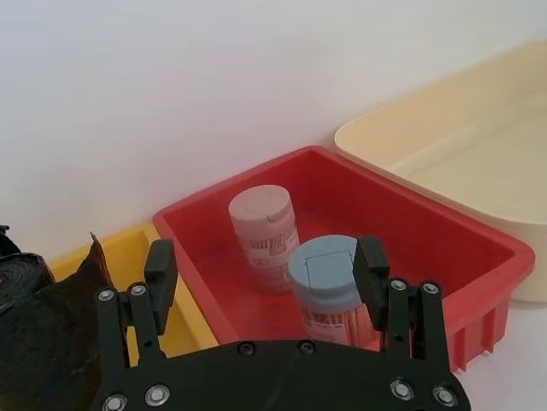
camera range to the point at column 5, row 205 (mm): 336
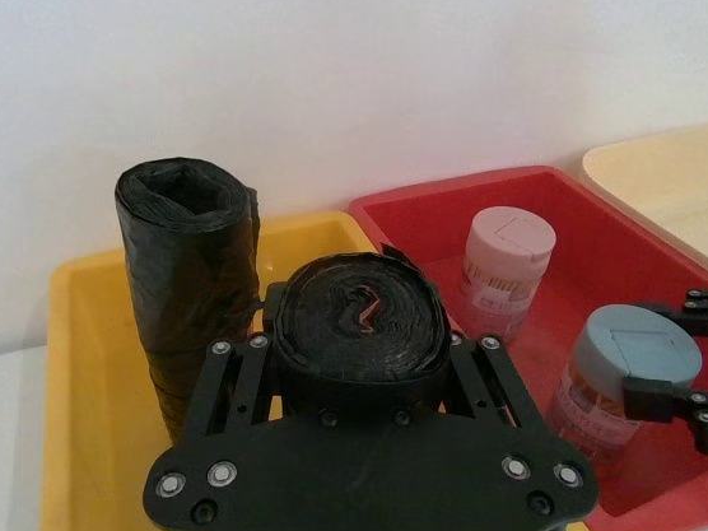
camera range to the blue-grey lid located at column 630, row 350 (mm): 246
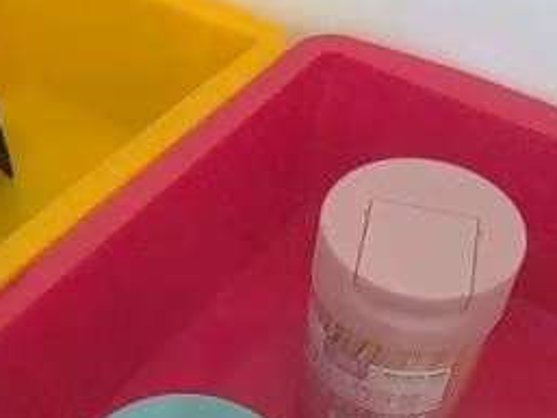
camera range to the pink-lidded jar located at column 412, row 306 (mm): 202
